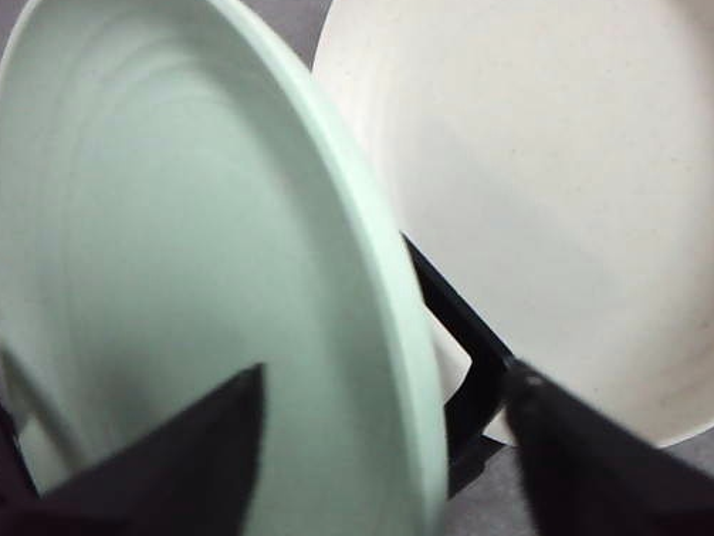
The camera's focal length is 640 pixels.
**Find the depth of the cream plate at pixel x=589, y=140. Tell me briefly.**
213 millimetres or so.

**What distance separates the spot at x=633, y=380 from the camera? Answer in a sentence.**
The camera is 206 millimetres from the spot at x=633, y=380.

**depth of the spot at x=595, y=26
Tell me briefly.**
204 millimetres or so.

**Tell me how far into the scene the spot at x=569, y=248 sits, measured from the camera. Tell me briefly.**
Somewhere near 223 millimetres.

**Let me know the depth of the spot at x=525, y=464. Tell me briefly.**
Somewhere near 118 millimetres.

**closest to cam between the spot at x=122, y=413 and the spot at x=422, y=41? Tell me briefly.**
Should be the spot at x=122, y=413.

